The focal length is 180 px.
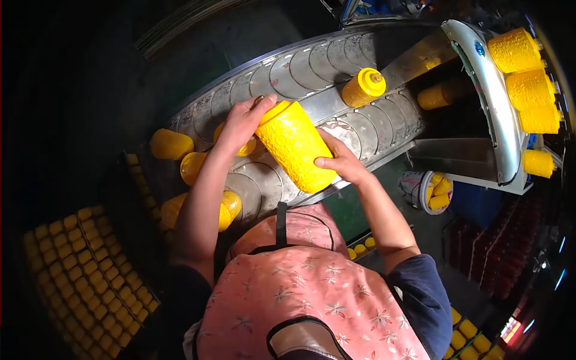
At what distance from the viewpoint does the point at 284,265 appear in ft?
0.76

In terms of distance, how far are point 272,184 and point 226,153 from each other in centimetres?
33.0

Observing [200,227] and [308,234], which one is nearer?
[200,227]

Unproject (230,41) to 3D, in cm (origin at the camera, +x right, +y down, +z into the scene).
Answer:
(-54.6, -113.8, 111.3)

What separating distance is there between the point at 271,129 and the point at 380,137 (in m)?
0.48

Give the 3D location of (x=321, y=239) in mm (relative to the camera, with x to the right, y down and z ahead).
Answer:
(57, 137, 408)

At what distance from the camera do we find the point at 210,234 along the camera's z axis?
0.904ft

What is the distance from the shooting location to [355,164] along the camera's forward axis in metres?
0.33

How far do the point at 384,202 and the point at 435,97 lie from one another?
0.52 m

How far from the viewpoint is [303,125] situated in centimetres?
28.6

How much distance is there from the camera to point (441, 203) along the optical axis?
3.484ft

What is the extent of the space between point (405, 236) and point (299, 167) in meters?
0.26

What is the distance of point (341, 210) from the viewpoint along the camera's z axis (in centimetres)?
130.4

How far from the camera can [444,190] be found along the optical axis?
1.01 m

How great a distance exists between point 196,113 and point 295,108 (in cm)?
45.1

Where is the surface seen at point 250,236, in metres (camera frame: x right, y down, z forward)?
(-0.114, 0.136, 0.425)

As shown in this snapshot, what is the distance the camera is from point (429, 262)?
0.730 ft

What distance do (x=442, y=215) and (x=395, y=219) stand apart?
172.6 cm

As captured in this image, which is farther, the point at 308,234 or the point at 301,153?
the point at 308,234

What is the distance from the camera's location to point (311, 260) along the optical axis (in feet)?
0.90
